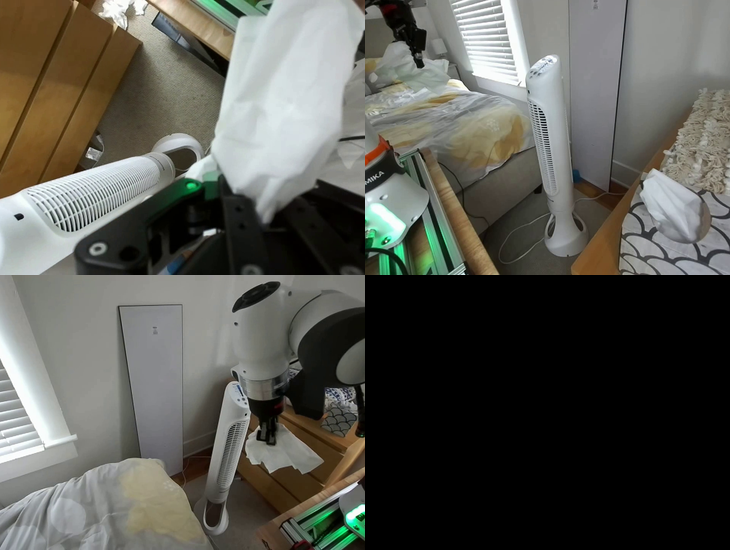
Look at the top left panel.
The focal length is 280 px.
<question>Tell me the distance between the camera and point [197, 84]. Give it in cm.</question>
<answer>About 123.8 cm.</answer>
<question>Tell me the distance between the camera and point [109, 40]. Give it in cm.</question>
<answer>About 103.3 cm.</answer>
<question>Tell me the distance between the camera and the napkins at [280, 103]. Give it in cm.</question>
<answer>About 10.9 cm.</answer>
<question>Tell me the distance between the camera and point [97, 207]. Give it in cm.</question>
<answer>About 50.8 cm.</answer>
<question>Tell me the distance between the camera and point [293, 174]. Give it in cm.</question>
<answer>About 10.3 cm.</answer>
